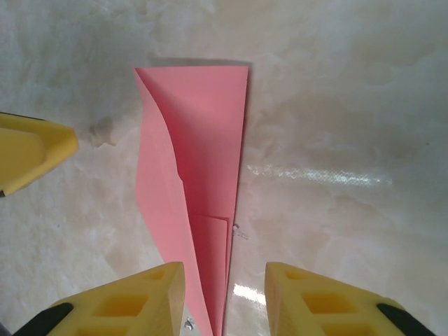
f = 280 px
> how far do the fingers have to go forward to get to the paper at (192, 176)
10.1 cm.
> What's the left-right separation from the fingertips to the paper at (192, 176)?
Left 2.2 cm.
